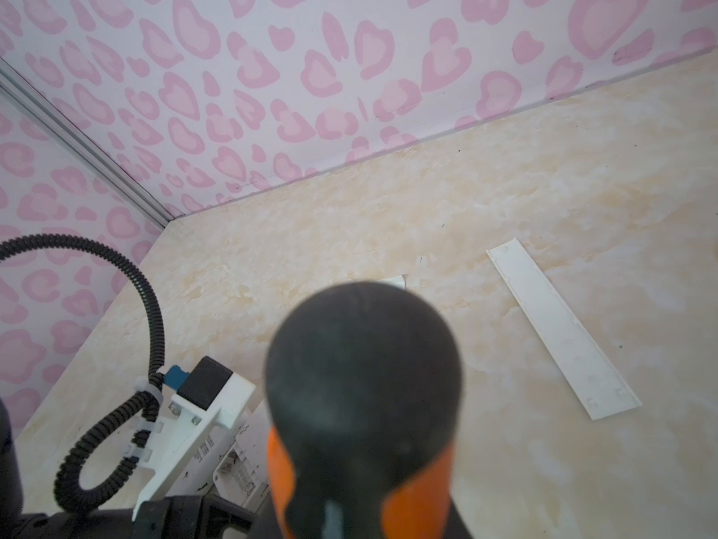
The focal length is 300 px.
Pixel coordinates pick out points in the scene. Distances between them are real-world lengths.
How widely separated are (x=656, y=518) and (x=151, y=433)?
0.299 m

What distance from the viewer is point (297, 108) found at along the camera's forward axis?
1.644ft

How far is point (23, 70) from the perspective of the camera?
0.547 m

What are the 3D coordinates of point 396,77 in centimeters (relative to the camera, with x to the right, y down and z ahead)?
(5.4, -25.9, 43.7)

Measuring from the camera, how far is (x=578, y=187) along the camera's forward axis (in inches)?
11.68

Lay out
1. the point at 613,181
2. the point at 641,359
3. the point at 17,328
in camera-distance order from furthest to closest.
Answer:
the point at 17,328, the point at 613,181, the point at 641,359

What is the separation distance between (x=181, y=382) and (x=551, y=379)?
0.871 feet

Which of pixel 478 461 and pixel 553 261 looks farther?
pixel 553 261

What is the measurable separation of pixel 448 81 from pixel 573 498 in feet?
1.476

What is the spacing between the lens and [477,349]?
24.9cm

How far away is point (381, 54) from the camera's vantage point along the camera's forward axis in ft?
1.375

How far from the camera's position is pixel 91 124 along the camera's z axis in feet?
2.000

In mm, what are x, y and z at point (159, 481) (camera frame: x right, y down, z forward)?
(-117, 117, 174)

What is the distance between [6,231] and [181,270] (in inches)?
12.68

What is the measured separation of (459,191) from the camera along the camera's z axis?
365mm

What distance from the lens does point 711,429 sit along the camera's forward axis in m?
0.170

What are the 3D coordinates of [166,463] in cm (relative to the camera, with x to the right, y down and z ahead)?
(-11.8, 11.1, 18.2)

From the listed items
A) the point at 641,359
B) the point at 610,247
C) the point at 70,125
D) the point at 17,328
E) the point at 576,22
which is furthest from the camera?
the point at 70,125

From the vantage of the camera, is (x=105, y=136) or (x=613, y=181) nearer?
(x=613, y=181)

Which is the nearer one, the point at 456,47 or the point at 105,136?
the point at 456,47

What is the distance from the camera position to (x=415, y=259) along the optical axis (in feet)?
1.092

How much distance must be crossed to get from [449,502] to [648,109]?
1.392 ft

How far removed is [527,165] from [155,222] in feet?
2.724
